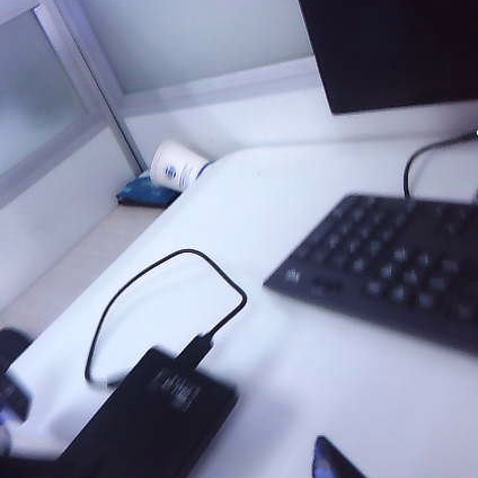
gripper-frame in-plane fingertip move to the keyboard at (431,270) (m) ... 0.193 right, 0.126 down
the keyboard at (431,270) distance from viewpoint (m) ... 0.372
